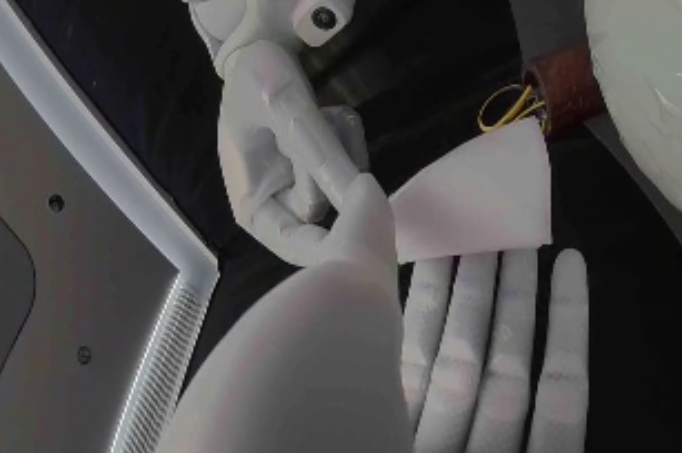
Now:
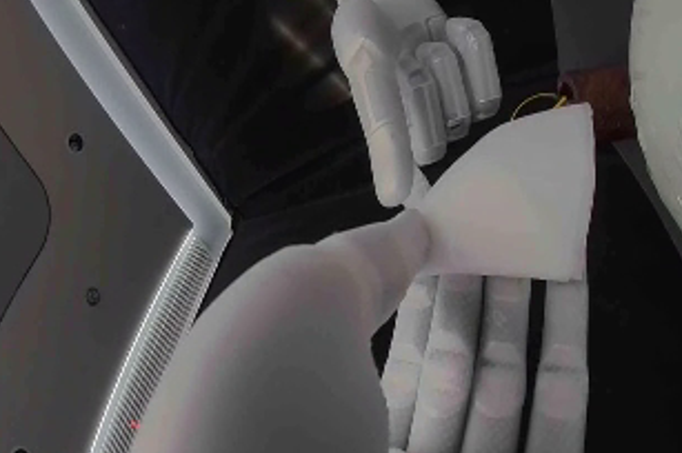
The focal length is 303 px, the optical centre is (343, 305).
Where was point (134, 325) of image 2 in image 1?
[128, 379]
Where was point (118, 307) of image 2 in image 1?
[111, 363]
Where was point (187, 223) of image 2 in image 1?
[173, 270]
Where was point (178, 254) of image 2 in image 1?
[167, 302]
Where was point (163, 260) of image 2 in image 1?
[152, 311]
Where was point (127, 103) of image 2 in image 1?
[104, 158]
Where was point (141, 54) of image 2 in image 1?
[114, 107]
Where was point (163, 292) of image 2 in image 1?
[154, 342]
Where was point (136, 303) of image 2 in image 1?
[128, 357]
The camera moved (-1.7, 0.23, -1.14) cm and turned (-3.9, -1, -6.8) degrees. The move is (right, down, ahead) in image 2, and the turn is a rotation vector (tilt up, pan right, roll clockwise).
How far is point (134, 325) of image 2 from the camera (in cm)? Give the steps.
Match in image 1: (128, 379)
Lens distortion: too large to triangulate
Estimated depth ~ 115.8 cm
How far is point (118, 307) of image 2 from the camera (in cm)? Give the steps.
Match in image 1: (111, 363)
Lens distortion: too large to triangulate
Estimated depth ~ 109.7 cm
